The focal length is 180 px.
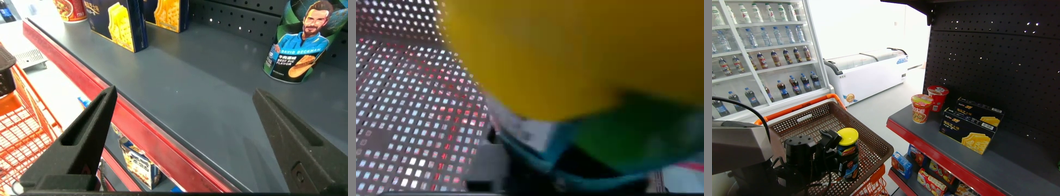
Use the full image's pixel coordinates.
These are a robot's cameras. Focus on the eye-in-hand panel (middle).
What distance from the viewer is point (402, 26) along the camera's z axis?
243mm

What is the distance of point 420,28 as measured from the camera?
0.789ft

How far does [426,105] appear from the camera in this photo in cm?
22.3

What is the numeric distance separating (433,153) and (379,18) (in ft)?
0.649

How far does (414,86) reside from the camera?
23.2cm

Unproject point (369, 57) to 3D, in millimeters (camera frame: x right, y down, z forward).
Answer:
(-226, -61, 249)

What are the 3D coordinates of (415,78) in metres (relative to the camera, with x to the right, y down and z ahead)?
(-0.153, -0.029, 0.237)

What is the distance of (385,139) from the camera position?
20.3 centimetres

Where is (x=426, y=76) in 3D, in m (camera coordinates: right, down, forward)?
(-0.139, -0.033, 0.239)

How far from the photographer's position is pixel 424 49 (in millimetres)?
258

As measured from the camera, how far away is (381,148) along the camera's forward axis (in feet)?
0.652

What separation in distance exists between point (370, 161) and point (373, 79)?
0.356ft

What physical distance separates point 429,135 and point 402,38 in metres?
0.158

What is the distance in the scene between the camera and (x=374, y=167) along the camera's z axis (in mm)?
191

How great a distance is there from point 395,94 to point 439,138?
0.089 meters

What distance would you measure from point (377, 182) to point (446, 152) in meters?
0.074

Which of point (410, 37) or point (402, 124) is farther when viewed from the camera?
point (410, 37)

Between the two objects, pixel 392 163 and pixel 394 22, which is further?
pixel 394 22

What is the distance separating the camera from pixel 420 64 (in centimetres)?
24.7

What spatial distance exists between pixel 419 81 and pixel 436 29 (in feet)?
0.245

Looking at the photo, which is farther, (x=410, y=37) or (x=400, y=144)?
(x=410, y=37)
